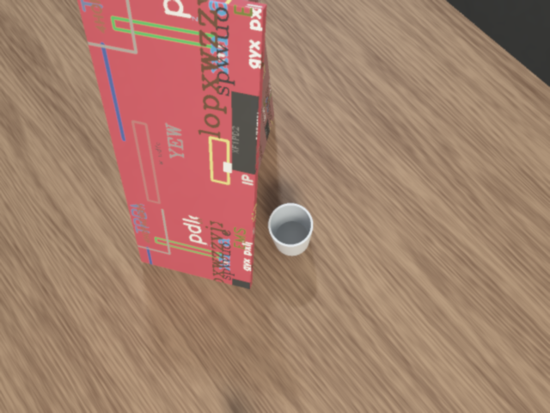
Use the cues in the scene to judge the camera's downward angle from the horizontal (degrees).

73

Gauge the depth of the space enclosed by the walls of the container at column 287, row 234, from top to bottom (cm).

4.1

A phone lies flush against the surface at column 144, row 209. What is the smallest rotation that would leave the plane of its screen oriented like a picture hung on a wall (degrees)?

28

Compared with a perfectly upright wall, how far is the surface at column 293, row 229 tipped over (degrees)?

90

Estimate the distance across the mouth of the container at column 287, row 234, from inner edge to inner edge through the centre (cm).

3.0

